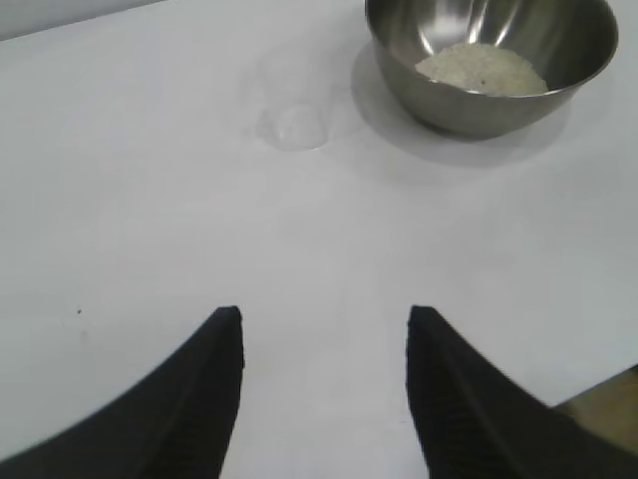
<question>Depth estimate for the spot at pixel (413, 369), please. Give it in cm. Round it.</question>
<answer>Somewhere near 11 cm.</answer>
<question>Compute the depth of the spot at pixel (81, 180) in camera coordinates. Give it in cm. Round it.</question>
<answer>Estimated at 45 cm.</answer>
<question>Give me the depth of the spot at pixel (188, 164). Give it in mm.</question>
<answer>I'd estimate 460 mm.</answer>
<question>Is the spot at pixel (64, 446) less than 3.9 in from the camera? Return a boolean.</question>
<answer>true</answer>
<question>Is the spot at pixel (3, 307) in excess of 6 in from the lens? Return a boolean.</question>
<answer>true</answer>
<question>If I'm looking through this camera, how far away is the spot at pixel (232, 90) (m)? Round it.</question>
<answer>Somewhere near 0.51 m.</answer>
